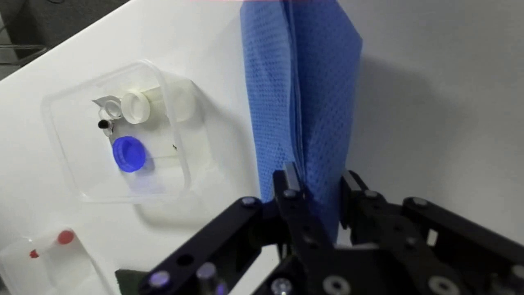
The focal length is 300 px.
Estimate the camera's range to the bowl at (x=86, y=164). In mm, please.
365 mm

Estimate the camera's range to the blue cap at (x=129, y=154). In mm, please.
307 mm

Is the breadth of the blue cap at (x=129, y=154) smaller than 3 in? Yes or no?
Yes

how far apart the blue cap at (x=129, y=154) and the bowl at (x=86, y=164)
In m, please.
0.099 m

